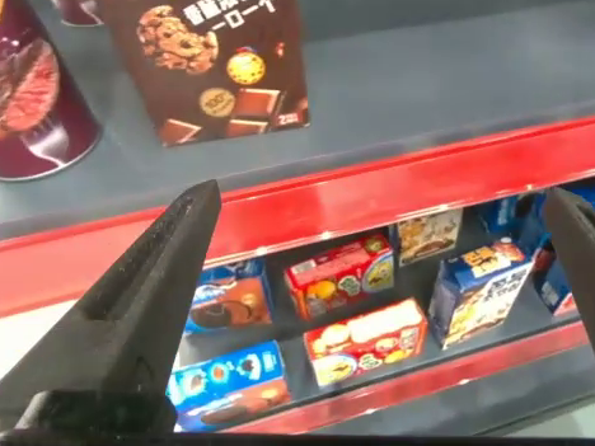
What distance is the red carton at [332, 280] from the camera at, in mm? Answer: Around 602 mm.
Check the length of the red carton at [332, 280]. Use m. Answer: That's around 0.157 m.
